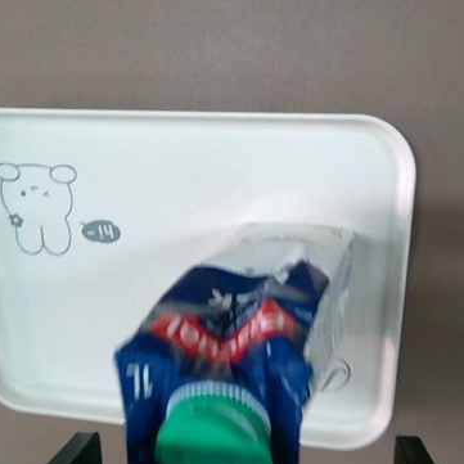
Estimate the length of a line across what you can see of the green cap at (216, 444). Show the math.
Actual span ≈ 3.2 cm
Opposite edges: (154, 451), (269, 440)
Span in the image = √((269 - 154)² + (451 - 440)²) = 116 px
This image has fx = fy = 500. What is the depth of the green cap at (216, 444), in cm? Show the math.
Depth = focal length · actual span / span in the image = 500 · 3.2 / 116 = 13.8 cm
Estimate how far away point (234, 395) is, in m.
0.136
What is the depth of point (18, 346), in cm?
37.6
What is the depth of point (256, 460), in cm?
13.2
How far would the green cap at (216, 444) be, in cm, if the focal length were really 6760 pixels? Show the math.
Depth = focal length · actual span / span in the image = 6760 · 3.2 / 116 = 186.5 cm
